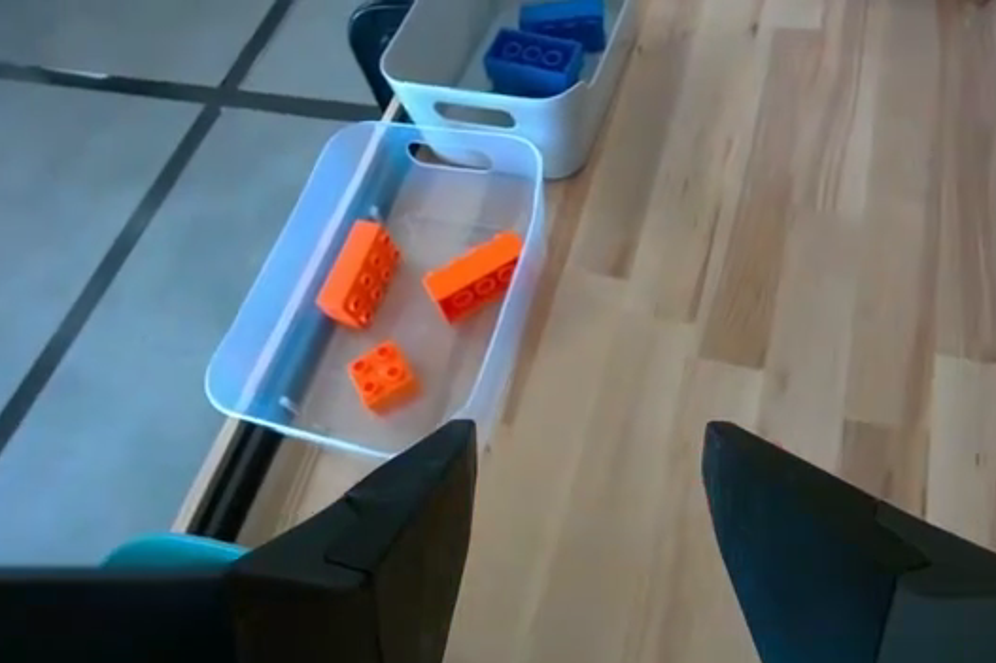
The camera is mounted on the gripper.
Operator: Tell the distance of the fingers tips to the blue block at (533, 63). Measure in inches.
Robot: Roughly 15.3in
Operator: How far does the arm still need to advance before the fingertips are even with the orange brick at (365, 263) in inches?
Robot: Roughly 11.3in
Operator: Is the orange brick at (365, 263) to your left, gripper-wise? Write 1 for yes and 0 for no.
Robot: 1
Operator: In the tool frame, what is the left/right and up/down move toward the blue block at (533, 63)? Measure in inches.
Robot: 0.8in left, 3.8in up
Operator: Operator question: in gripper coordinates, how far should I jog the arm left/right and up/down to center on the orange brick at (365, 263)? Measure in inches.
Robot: 4.9in left, 1.1in down
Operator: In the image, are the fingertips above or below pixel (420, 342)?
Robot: Below
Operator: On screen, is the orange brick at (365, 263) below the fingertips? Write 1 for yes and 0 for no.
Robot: 0
